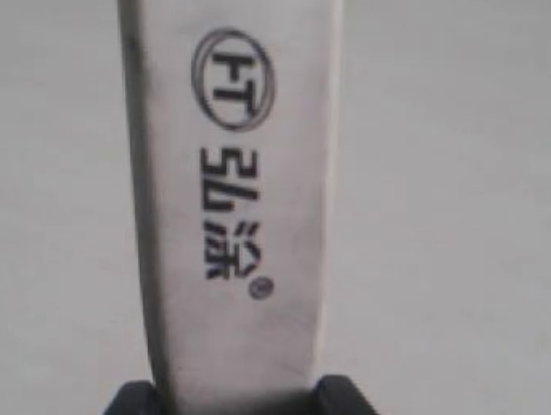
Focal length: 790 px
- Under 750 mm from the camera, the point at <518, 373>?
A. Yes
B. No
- A
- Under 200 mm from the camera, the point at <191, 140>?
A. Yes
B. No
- A
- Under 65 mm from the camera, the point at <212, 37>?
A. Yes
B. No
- B
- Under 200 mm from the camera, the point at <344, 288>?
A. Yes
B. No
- B
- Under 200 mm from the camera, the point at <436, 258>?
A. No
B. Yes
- A
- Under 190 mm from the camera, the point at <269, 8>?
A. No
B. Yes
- B
